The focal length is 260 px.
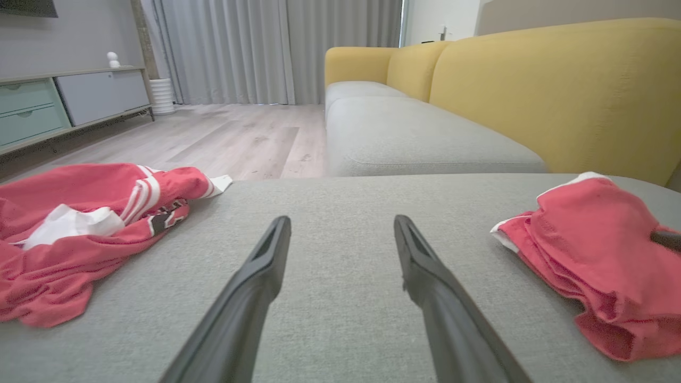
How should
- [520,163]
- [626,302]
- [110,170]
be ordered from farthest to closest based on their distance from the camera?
1. [520,163]
2. [110,170]
3. [626,302]

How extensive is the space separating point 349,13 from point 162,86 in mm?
2300

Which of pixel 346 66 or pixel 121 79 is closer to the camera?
pixel 121 79

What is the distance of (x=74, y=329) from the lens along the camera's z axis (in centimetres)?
18.5

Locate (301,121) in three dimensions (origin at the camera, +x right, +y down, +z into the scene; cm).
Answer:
(-38.0, -80.7, 256.3)

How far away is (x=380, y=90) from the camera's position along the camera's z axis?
6.190 ft

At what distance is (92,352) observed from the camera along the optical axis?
17.2 cm

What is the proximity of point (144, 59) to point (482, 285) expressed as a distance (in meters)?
3.524

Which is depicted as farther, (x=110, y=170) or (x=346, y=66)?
(x=346, y=66)

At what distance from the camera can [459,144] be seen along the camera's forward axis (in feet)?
2.270

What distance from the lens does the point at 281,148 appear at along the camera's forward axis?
1791 millimetres

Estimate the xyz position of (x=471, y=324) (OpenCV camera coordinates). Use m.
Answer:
(0.031, 0.029, 0.060)

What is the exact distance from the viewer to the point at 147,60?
2590 millimetres

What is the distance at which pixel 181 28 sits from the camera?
3057 mm

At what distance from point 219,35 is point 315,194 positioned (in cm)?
370.5

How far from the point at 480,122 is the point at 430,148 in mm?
533

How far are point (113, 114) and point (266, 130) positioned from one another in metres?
1.193

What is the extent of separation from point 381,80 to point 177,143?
1.966 meters

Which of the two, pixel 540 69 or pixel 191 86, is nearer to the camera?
pixel 540 69

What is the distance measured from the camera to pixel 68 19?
1.907 m

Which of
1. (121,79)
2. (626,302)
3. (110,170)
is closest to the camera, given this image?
(626,302)

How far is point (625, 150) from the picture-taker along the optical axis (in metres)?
0.591

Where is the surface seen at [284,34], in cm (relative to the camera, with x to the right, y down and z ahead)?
(-68.3, -204.6, 312.5)
